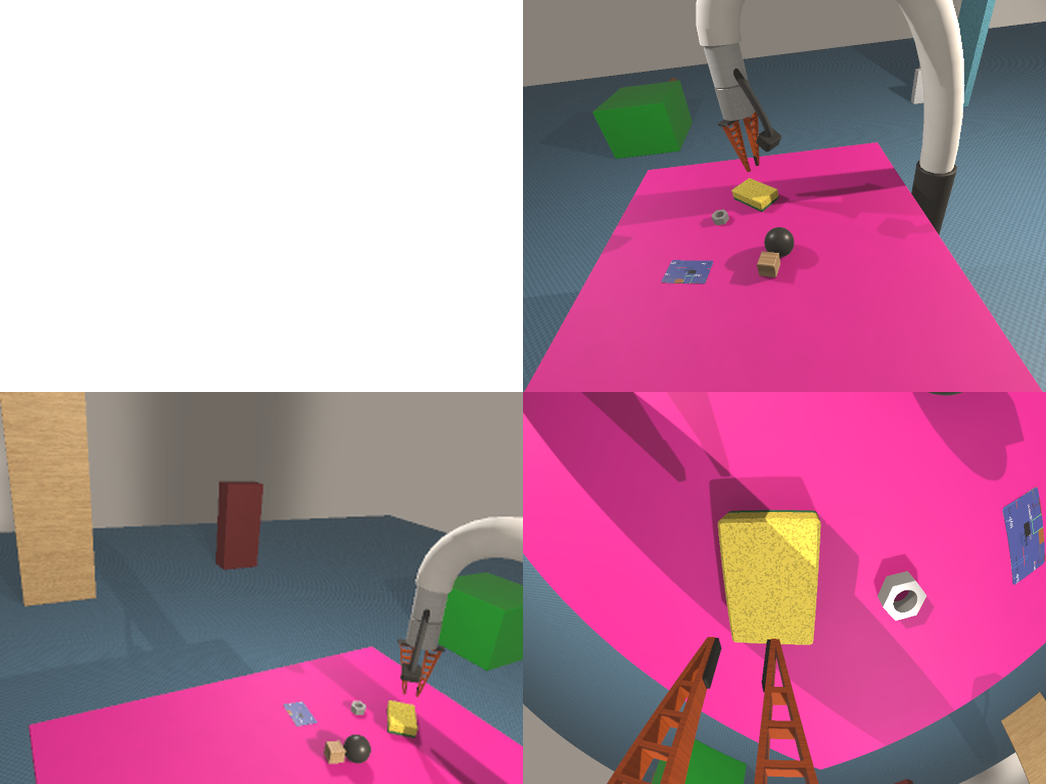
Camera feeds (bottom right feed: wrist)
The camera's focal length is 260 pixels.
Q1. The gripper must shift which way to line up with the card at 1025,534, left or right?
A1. Right

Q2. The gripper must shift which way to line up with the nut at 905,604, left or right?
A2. Right

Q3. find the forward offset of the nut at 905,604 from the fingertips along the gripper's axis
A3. 7.3 cm

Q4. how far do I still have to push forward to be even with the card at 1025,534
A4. 8.4 cm

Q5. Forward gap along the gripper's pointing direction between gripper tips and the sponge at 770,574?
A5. 5.6 cm

